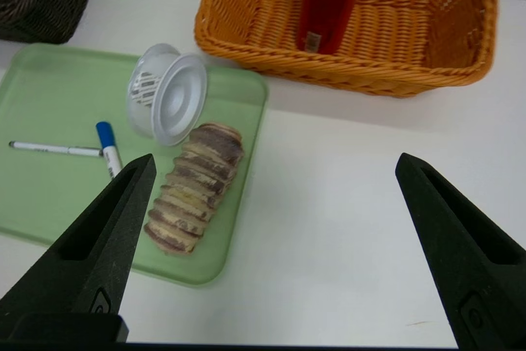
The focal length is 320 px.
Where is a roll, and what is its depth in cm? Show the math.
Pixel: (196, 187)
Edge pixels: (160, 248), (228, 126)
Span in pixels = sqrt((228 - 160)**2 + (248 - 126)**2) = 140 px
Physical span ~ 15.1 cm
Distance = focal length * physical span / span in pixels = 320 * 15.1 / 140 = 34.5 cm
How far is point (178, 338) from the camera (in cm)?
33.0
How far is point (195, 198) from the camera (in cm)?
33.0
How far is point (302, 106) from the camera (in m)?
0.394
